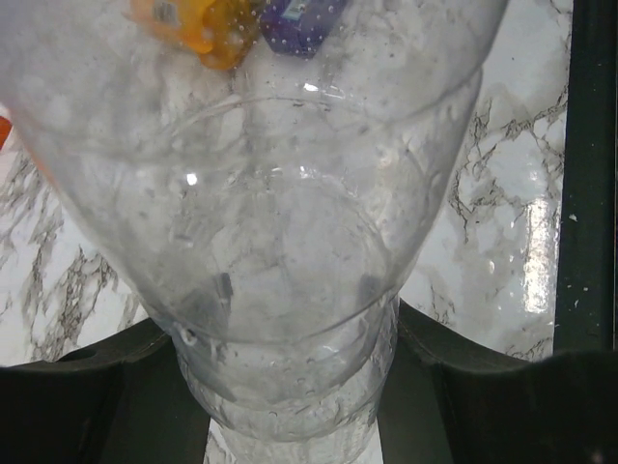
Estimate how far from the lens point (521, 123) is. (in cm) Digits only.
29.5
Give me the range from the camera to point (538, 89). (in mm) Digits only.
300
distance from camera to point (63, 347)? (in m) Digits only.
0.346
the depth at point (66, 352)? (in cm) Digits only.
34.3
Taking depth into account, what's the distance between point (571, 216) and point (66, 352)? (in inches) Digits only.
17.1
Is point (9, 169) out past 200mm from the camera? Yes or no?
Yes
